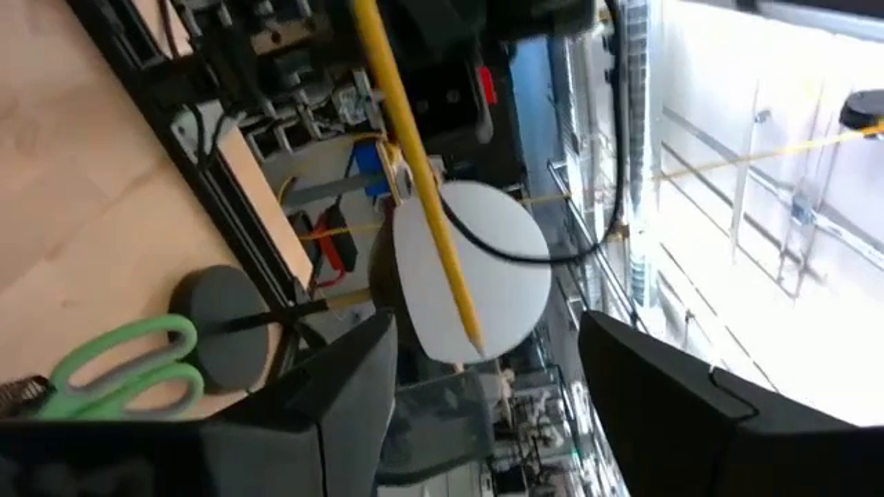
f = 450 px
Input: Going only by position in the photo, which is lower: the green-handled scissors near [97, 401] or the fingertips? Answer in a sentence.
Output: In the photo, the green-handled scissors near [97, 401] appears lower than the fingertips.
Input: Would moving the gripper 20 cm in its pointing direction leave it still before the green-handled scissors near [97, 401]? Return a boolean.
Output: False
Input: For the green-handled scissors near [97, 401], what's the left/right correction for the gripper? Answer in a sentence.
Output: To line the gripper up with the green-handled scissors near [97, 401], it needs to move 207 mm left.
